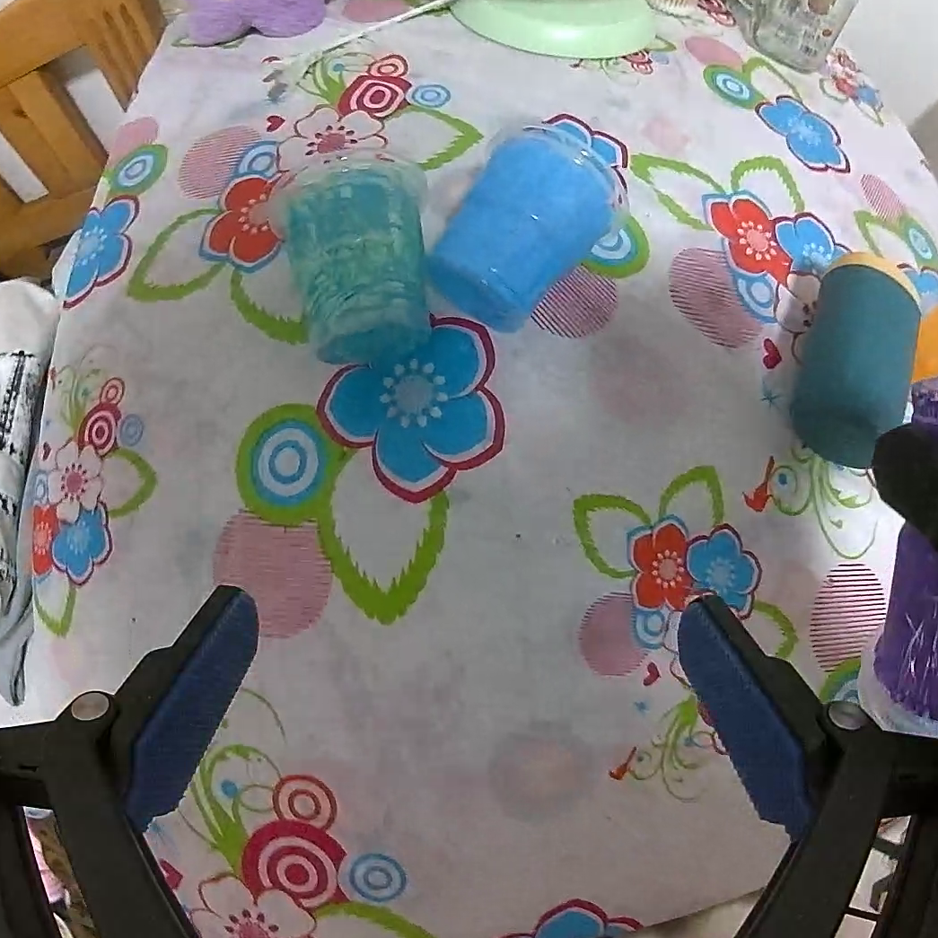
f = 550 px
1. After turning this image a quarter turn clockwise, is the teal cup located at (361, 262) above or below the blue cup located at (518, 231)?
Above.
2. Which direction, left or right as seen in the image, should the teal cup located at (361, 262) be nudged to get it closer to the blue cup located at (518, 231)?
Right.
